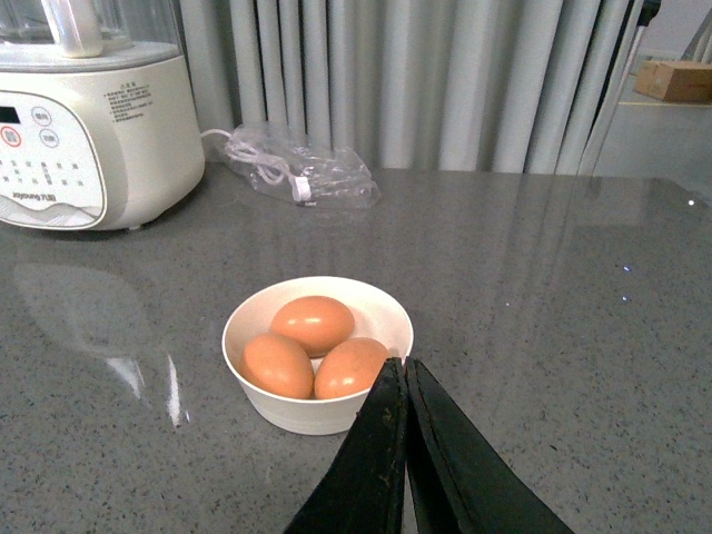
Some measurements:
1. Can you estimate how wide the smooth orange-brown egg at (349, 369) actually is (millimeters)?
47 millimeters
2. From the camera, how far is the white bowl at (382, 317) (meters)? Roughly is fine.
0.31 meters
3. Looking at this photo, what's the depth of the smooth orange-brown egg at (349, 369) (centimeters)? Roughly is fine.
26 centimeters
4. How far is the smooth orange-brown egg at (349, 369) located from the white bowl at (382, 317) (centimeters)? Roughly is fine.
7 centimeters
